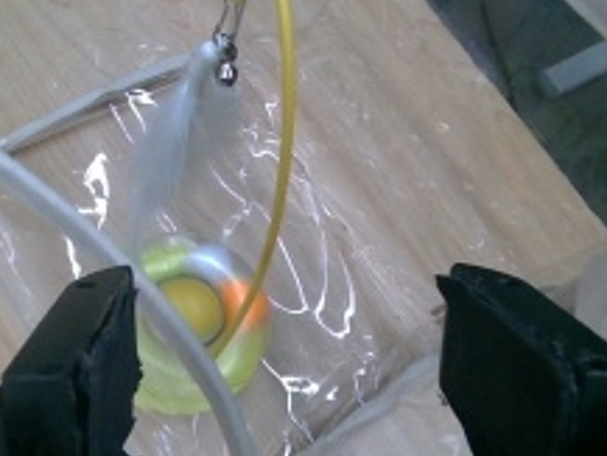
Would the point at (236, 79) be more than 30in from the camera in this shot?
no
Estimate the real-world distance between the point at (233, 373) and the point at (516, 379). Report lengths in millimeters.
263mm
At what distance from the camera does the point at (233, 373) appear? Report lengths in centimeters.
32.8cm
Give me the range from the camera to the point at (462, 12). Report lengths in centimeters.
152.3cm
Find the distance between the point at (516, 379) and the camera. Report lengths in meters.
0.081m
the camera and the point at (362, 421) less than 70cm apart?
yes
